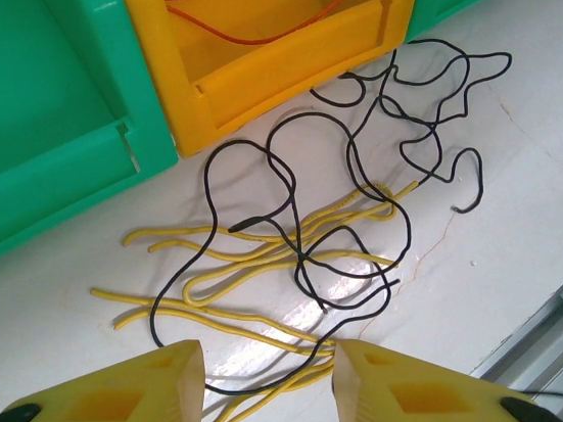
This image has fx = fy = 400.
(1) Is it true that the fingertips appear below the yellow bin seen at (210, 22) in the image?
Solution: Yes
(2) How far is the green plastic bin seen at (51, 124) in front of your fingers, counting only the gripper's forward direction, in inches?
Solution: 3.8 inches
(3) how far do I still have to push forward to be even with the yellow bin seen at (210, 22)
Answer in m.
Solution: 0.138 metres
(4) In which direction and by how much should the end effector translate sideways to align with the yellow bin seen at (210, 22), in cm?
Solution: Left 2.7 centimetres
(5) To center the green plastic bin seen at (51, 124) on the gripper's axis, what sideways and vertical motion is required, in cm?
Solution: Left 9.0 centimetres, then up 3.3 centimetres
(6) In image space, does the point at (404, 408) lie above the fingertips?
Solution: No
